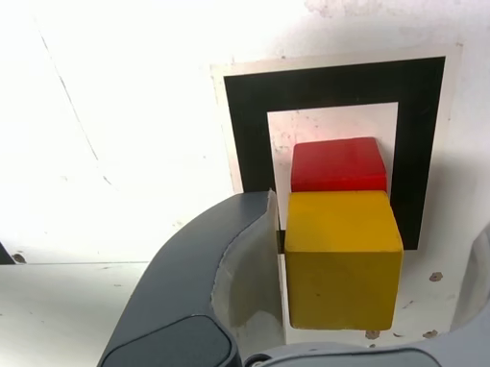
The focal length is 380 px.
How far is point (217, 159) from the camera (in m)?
0.20
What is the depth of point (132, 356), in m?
0.07
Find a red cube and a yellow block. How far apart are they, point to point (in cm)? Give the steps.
Red cube: at (348, 164), depth ≈ 16.5 cm
Yellow block: at (323, 230), depth ≈ 13.1 cm
Difference in the image plane ≈ 3.3 cm
Depth difference = 16.5 - 13.1 = 3.4 cm
Straight-line distance = √(difference in the image plane² + depth difference²) = √(3.3² + 3.4²) = 4.7 cm
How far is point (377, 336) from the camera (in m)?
0.27
